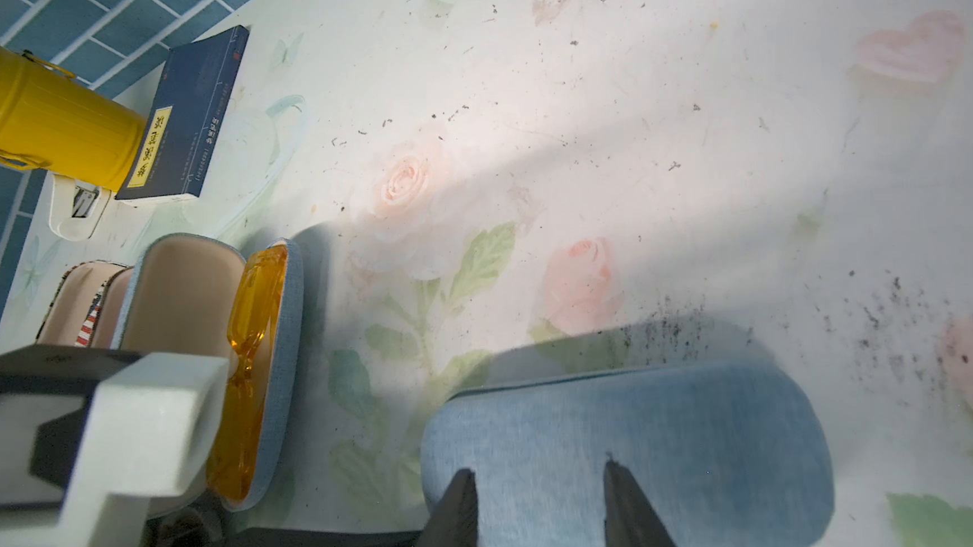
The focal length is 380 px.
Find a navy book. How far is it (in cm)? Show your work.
Position in the image: (166, 174)
Endpoints: (155, 202), (217, 34)
Apparent size = √((217 - 155)² + (202 - 34)²) = 179 px
Real size ≈ 19.1 cm
Distance = focal length · real size / apparent size = 380 · 19.1 / 179 = 40.5 cm
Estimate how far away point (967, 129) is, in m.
0.155
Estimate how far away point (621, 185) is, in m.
0.207
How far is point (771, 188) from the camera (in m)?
0.178
